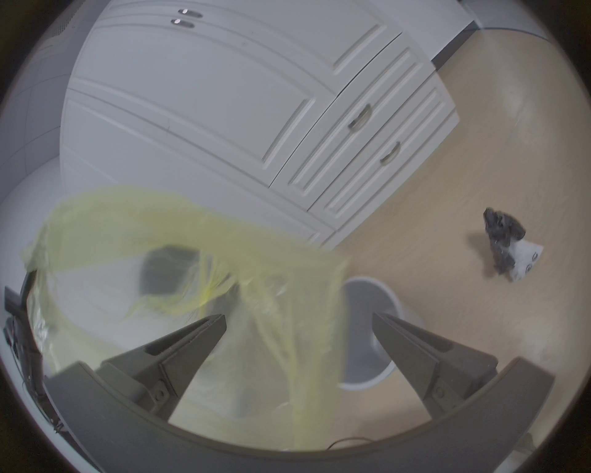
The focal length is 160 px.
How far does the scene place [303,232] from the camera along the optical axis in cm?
73.2

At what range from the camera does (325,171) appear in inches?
21.77

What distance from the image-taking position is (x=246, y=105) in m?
0.40

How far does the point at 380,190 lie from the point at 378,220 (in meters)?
0.13

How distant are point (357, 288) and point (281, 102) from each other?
572mm

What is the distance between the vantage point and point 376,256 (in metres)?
0.58

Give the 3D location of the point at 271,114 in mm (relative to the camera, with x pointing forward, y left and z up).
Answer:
(427, 76, 387)

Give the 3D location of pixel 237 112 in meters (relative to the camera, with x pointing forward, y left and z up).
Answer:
(0.414, 0.184, 0.395)

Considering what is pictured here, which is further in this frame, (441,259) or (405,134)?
(405,134)

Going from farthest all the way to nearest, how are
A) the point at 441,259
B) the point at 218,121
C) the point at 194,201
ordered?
the point at 194,201
the point at 218,121
the point at 441,259

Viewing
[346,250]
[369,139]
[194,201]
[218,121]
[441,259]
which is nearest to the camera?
[441,259]

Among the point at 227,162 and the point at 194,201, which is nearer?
the point at 227,162

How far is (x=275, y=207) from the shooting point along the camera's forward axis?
0.64 meters

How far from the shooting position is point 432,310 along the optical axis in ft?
1.07

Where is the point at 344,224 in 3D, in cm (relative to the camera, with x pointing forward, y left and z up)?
(71.6, -22.7, 5.9)

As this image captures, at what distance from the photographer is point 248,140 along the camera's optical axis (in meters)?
0.47

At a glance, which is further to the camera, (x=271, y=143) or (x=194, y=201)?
(x=194, y=201)

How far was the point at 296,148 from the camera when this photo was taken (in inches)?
19.65

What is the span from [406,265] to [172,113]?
3.092 feet

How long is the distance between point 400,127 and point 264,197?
1.918 ft

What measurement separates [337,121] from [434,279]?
565 mm

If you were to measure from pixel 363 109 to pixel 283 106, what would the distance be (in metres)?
0.26

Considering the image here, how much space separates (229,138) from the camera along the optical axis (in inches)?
18.19
